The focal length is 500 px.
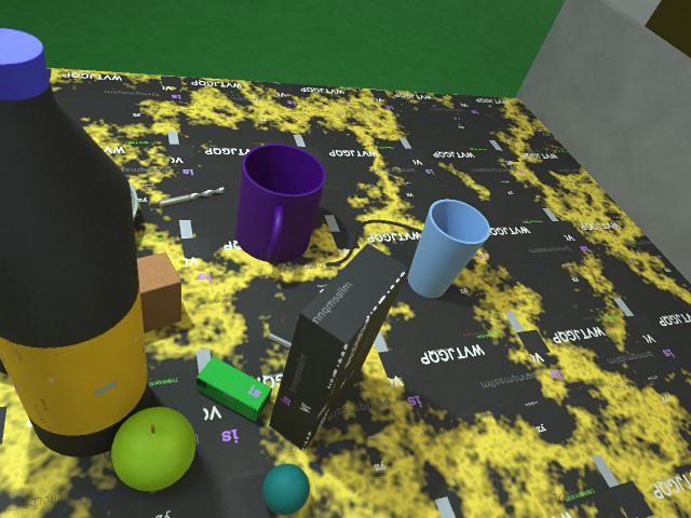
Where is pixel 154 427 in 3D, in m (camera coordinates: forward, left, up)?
(0.368, 0.139, -0.123)

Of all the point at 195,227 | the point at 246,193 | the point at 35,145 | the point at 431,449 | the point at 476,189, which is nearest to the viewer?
the point at 35,145

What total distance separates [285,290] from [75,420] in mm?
251

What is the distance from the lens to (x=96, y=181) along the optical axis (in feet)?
0.81

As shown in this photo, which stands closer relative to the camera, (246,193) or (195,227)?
(246,193)

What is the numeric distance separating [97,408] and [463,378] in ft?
1.14

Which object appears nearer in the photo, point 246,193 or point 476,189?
point 246,193

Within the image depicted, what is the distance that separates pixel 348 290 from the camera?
0.35 metres

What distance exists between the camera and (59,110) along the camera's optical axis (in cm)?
23.0

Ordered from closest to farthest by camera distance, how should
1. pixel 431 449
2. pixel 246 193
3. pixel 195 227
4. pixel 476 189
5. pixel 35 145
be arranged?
1. pixel 35 145
2. pixel 431 449
3. pixel 246 193
4. pixel 195 227
5. pixel 476 189

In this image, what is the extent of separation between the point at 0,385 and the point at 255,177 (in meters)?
0.32

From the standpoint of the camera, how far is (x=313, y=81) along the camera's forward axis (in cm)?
261.8

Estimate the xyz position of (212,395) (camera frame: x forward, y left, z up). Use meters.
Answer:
(0.448, 0.118, -0.121)

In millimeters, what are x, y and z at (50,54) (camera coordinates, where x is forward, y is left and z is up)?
(2227, 1305, 904)

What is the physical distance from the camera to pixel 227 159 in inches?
27.13

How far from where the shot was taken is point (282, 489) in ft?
1.24

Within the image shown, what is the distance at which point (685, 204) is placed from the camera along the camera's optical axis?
74.2cm

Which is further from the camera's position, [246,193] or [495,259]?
[495,259]

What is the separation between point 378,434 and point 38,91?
1.242 feet

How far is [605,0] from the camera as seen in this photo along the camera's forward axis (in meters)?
0.86

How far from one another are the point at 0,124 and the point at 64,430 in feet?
0.78

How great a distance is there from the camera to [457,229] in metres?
0.58

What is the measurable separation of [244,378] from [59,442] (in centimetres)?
14.6
